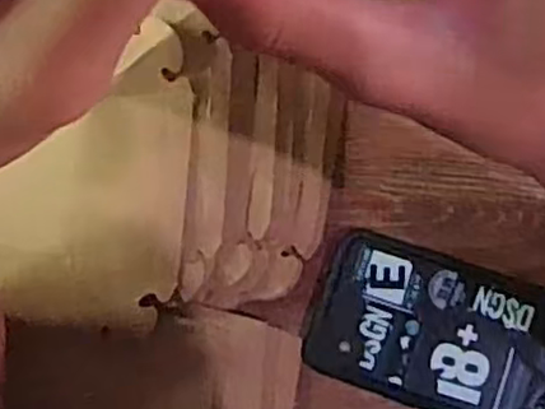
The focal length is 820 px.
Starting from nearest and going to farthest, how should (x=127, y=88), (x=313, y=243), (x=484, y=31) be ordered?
1. (x=484, y=31)
2. (x=127, y=88)
3. (x=313, y=243)

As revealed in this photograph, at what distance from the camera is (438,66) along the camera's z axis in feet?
0.534

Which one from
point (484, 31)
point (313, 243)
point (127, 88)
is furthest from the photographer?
point (313, 243)

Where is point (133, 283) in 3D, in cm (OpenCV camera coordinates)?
(-6.5, 3.7, 38.5)

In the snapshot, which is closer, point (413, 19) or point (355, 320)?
point (413, 19)

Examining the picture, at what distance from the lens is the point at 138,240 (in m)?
0.384

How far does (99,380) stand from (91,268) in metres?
0.053

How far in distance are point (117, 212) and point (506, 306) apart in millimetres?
193

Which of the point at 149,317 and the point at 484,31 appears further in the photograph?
the point at 149,317

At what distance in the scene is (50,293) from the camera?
0.384 m

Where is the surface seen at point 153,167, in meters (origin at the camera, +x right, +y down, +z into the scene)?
(-0.055, -0.017, 0.380)

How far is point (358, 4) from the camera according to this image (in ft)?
0.520

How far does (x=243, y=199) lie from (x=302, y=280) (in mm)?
54

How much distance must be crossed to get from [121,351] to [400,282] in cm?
13.9

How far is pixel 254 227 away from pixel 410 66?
0.244m

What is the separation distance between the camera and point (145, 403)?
1.280ft

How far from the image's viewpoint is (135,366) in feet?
1.283

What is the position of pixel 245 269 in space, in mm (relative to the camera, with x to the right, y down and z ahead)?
(-13, 32, 400)

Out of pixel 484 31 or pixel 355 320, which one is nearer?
pixel 484 31

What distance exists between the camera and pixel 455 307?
15.84 inches

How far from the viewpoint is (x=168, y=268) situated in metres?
0.384

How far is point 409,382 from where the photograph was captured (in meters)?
0.398

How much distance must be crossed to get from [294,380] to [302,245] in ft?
0.220
